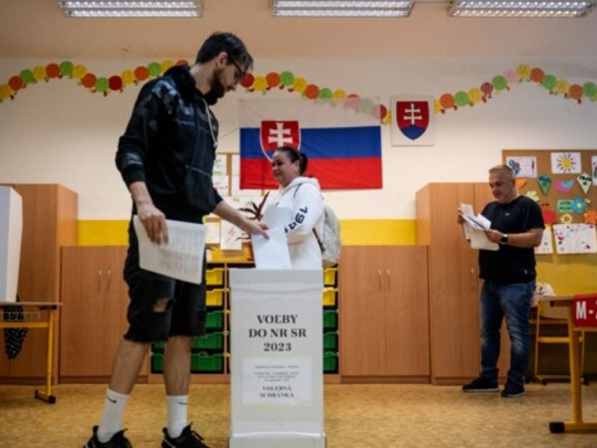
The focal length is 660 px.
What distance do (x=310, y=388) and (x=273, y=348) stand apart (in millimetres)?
182

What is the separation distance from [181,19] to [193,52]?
0.67 m

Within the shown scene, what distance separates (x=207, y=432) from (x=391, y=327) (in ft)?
7.97

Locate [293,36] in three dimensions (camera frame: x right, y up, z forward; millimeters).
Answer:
(-41, 1500, 5243)

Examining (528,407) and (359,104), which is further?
(359,104)

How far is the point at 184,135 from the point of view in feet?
7.09

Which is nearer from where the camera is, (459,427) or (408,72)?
(459,427)

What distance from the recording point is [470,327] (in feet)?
16.5

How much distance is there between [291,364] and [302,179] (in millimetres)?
1180

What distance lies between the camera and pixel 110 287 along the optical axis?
4.93 m

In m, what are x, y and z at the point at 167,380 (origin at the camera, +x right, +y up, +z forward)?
(-0.45, -0.54, 2.23)

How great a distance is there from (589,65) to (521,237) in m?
2.44

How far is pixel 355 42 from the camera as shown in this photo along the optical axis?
17.7ft

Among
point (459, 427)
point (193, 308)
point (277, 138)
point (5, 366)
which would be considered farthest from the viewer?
point (277, 138)

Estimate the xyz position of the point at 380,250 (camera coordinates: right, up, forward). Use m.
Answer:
(0.64, -0.20, 5.14)

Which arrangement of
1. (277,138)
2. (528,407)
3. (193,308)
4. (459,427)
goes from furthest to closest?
(277,138) → (528,407) → (459,427) → (193,308)

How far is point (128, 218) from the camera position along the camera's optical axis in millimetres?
5502

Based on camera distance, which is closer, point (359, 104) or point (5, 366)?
point (5, 366)

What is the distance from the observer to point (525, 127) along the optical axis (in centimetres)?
579

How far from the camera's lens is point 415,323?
5081 mm

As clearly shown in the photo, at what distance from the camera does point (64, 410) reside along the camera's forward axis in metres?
3.55

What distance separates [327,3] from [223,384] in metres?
2.86

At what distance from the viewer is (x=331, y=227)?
355 cm
